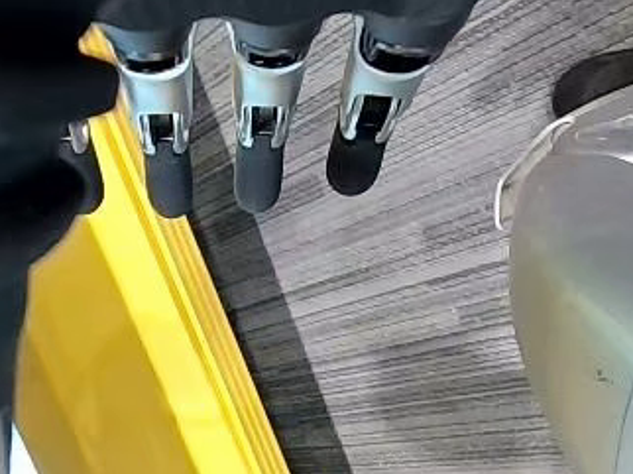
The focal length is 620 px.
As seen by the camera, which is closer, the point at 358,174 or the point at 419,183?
the point at 358,174

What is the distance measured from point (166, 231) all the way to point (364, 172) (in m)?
0.46

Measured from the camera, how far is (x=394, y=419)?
74.9cm

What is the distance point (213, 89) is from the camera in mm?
764

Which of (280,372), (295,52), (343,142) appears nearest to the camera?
(295,52)

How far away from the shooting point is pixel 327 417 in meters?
0.80

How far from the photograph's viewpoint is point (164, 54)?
12.2 cm

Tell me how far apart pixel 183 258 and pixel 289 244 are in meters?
0.18

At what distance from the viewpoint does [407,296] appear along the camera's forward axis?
0.70 metres

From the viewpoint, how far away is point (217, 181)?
31.20 inches

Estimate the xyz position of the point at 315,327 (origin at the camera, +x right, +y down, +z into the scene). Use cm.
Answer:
(-0.2, 11.4, 77.3)

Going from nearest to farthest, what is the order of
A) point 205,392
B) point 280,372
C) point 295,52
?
point 295,52, point 205,392, point 280,372

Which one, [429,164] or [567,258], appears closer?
[567,258]

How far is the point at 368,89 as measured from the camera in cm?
13.8

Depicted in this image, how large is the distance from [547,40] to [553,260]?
0.45 m

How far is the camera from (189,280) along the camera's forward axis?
0.61 metres

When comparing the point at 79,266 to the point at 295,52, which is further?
the point at 79,266

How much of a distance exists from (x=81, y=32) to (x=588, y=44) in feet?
1.93

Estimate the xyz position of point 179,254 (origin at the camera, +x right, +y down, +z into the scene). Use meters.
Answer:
(-0.137, 0.017, 0.608)

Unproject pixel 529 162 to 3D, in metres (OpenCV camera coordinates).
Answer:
(0.085, -0.029, 0.270)

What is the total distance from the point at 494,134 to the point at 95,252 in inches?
16.38

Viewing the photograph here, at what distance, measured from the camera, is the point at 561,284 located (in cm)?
17.9

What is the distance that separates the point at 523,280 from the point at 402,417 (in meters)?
0.58
